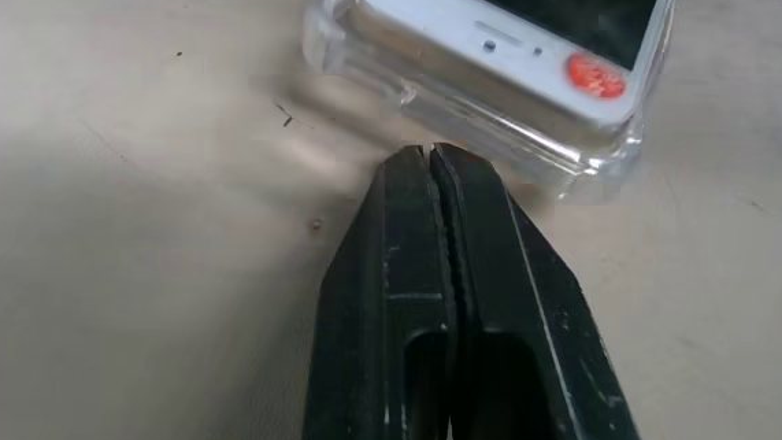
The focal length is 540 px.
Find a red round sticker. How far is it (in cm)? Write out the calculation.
Position in the image: (588, 74)
Endpoints: (568, 63), (621, 94)
Apparent span = √((621 - 568)² + (94 - 63)²) = 61 px
True span ≈ 1.1 cm
Distance from the camera = focal length × true span / apparent span = 540 × 1.1 / 61 = 9.7 cm
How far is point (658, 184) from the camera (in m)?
0.105
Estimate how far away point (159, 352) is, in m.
0.078
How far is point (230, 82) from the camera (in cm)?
10.6
